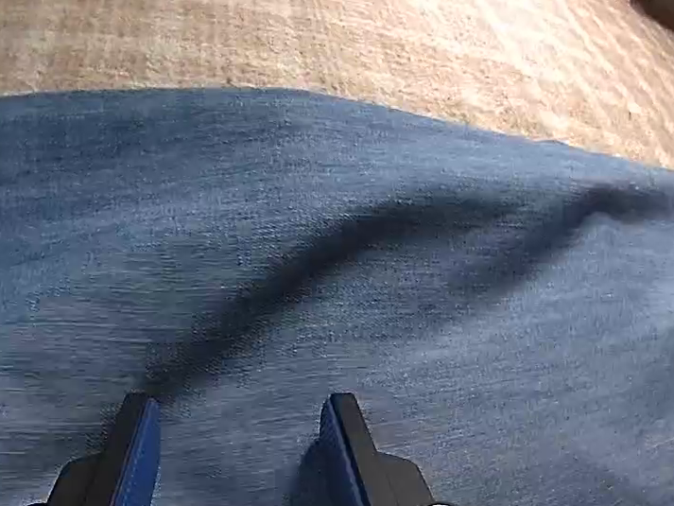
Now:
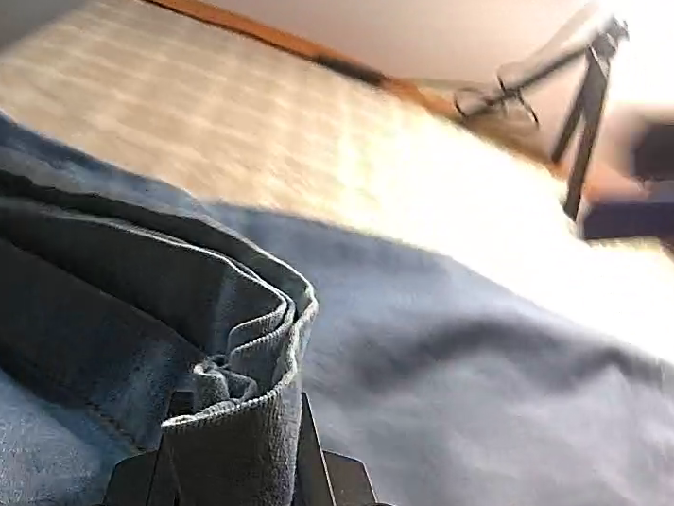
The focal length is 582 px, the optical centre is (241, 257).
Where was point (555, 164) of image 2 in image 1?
out of view
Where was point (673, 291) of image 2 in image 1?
[657, 70]
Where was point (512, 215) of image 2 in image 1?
[425, 0]
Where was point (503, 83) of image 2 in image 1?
out of view
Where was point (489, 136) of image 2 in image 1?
out of view
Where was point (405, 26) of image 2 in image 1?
out of view
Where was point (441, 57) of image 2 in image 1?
out of view
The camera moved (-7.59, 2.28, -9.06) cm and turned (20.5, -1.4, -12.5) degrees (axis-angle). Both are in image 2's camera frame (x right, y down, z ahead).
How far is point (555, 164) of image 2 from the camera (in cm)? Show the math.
In image 1: out of view, so can't triangulate
Depth ~ 58.4 cm
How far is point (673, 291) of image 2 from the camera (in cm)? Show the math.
In image 1: (657, 70)
Lens distortion: too large to triangulate
Depth ~ 43.7 cm
